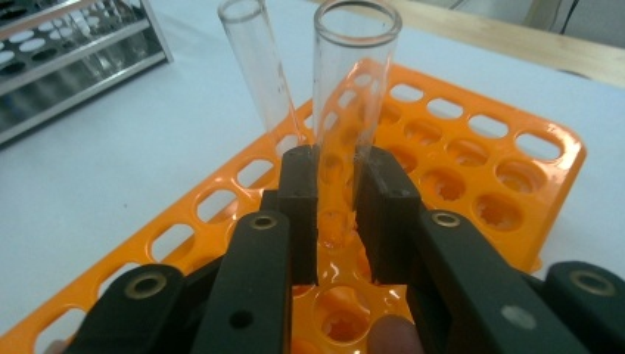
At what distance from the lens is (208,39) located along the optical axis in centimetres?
32.6

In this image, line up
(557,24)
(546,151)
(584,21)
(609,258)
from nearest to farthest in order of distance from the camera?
(609,258)
(546,151)
(557,24)
(584,21)

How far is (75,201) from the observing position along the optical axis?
0.205 meters

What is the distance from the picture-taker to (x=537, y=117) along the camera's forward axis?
0.152m

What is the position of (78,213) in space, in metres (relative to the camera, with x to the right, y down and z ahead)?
(-0.146, 0.023, 0.200)

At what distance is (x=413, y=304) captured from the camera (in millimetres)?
78

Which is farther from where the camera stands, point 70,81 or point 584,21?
point 584,21

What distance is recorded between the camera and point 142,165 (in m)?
0.221

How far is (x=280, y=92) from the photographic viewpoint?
124 mm

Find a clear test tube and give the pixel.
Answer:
[354,111]

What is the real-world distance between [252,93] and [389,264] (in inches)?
3.23

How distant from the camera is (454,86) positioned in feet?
0.562

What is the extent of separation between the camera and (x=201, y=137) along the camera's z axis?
9.23 inches

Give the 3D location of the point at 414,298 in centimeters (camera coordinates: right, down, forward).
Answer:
(2.5, 2.9, 7.7)

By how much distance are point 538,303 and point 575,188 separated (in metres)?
0.176

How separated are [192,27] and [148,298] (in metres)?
0.355

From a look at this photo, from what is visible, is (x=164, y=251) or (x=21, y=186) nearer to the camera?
(x=164, y=251)

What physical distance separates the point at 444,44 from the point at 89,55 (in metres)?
0.299
